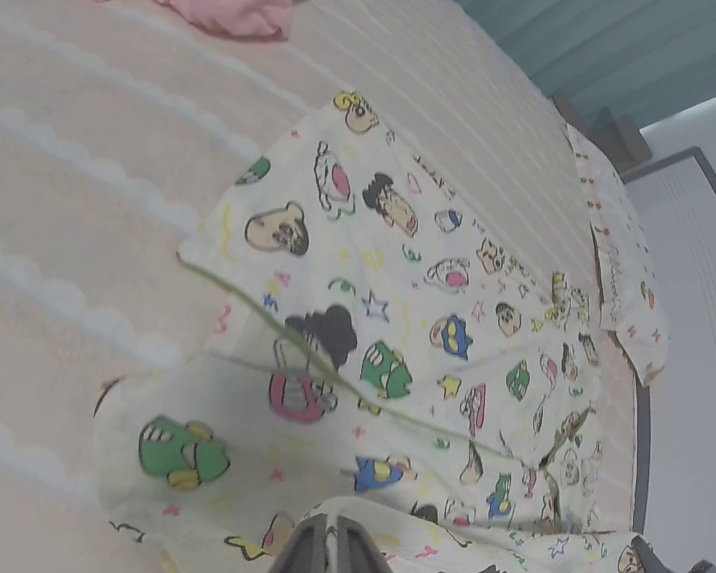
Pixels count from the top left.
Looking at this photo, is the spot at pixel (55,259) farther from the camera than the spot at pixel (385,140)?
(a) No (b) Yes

(a) No

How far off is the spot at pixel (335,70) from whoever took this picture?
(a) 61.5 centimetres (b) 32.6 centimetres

(b) 32.6 centimetres

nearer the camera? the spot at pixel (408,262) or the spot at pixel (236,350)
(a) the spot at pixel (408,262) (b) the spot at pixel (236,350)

(b) the spot at pixel (236,350)

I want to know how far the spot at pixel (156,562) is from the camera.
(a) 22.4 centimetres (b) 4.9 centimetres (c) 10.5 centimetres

(c) 10.5 centimetres

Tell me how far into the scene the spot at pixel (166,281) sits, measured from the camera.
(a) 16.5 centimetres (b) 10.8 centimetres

(a) 16.5 centimetres

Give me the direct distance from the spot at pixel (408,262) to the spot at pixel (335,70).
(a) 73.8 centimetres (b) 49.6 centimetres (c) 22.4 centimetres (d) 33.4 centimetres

(c) 22.4 centimetres

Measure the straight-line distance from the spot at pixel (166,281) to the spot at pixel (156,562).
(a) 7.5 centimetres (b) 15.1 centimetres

(b) 15.1 centimetres

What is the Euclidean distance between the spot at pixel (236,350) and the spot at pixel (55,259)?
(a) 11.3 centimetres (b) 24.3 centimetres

(a) 11.3 centimetres

